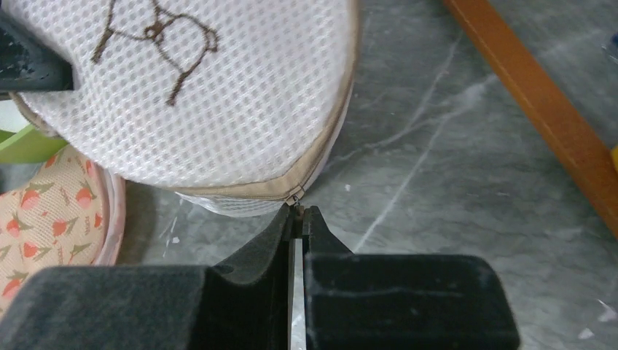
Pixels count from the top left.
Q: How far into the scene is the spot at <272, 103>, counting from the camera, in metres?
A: 0.140 metres.
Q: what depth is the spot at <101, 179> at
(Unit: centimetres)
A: 31.1 centimetres.
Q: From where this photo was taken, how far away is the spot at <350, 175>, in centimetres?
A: 24.3 centimetres.
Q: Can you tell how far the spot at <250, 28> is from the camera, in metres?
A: 0.140 metres.
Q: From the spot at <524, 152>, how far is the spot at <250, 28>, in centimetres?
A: 18.0 centimetres.
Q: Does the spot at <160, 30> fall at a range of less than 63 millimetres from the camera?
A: Nope.
